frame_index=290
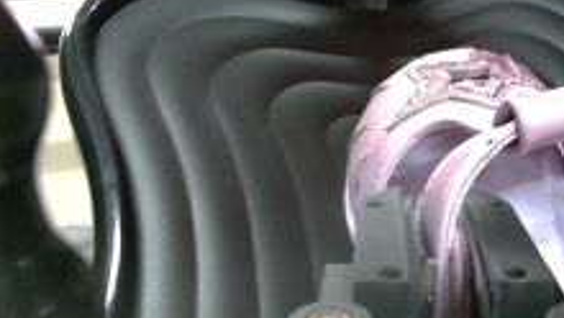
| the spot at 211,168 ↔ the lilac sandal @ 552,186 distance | 126 millimeters |
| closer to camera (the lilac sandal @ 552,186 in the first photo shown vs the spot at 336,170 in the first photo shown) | the lilac sandal @ 552,186 in the first photo shown |
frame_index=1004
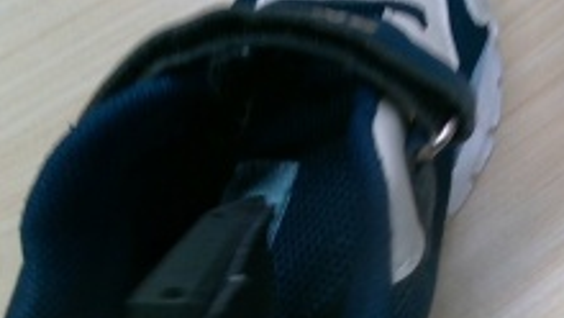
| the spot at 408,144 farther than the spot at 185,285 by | 34 millimeters |
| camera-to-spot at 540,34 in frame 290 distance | 285 millimeters |
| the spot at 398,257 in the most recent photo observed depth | 112 millimeters |
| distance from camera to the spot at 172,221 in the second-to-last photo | 199 millimeters |
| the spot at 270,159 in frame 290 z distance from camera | 221 millimeters |
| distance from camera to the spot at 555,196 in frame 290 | 130 millimeters |
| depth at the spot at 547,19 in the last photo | 199 millimeters |
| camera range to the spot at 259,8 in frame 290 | 278 millimeters |
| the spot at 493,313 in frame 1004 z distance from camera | 160 millimeters |
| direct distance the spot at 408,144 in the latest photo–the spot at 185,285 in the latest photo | 54 millimeters |
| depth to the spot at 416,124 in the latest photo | 104 millimeters |
